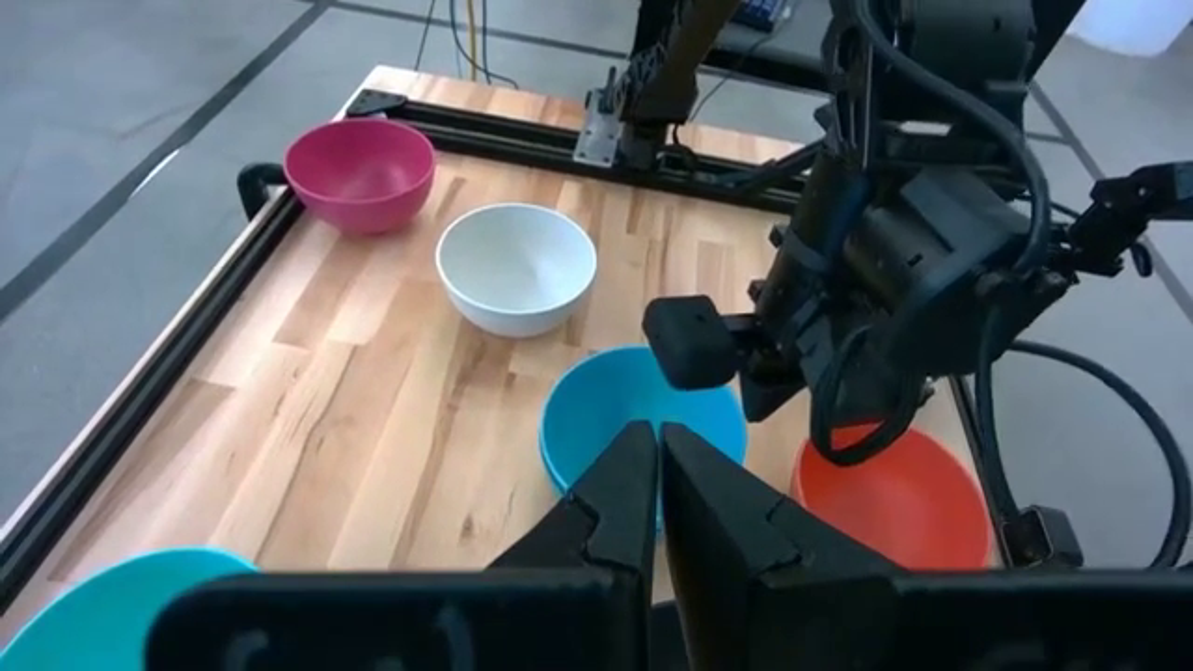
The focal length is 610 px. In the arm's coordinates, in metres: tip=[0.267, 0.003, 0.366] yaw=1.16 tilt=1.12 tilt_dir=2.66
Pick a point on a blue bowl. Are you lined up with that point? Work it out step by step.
Blue bowl: pixel (84, 634)
Spot straight below the gripper: below the image
Error right in the image ≈ -0.266 m
Error up in the image ≈ 0.054 m
Image right, in the arm's axes = (cos(yaw), sin(yaw)) = (cos(1.16), sin(1.16)) = (0.399, 0.917)
Image up, in the arm's axes = (-sin(yaw), cos(yaw)) = (-0.917, 0.399)
Move = error right × image right + error up × image up = -0.266 × (0.399, 0.917) + 0.054 × (-0.917, 0.399) = (-0.156, -0.222) m
Target = tip + move = (0.267, 0.003) + (-0.156, -0.222) = (0.111, -0.219) m
Distance to move = √((-0.156)² + (-0.222)²) = 0.271 m
Lined up (within 0.02 m)? 0.271 ≥ 0.02, so no
